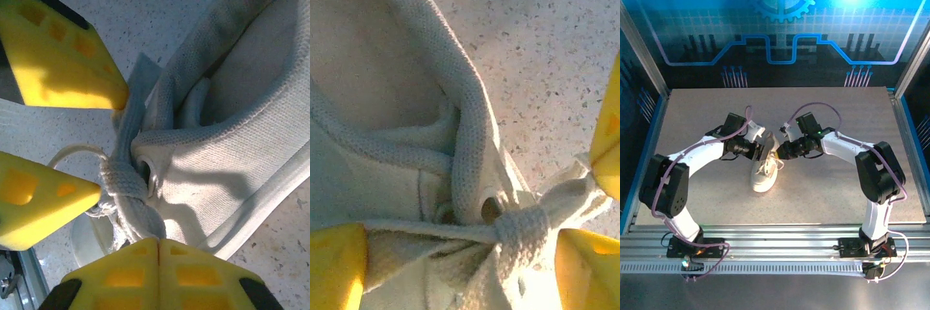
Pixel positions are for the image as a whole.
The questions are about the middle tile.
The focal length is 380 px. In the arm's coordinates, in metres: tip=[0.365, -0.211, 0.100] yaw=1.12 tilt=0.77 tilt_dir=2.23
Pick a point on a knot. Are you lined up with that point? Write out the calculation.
Knot: at (519, 221)
Spot straight below the gripper: (455, 245)
Gap right in the picture ~ 0.016 m
Gap up in the picture ~ 0.006 m
Picture right, in the arm's axes = (cos(yaw), sin(yaw)) = (cos(1.12), sin(1.12)) = (0.436, 0.900)
Picture up, in the arm's axes = (-sin(yaw), cos(yaw)) = (-0.900, 0.436)
Move = gap right * picture right + gap up * picture up = 0.016 * (0.436, 0.900) + 0.006 * (-0.900, 0.436) = (0.002, 0.017) m
Goal = tip + move = (0.365, -0.211) + (0.002, 0.017) = (0.367, -0.194) m
Length of the move = sqrt(0.002**2 + 0.017**2) = 0.017 m
Lined up (within 0.02 m)? 0.017 < 0.02, so yes
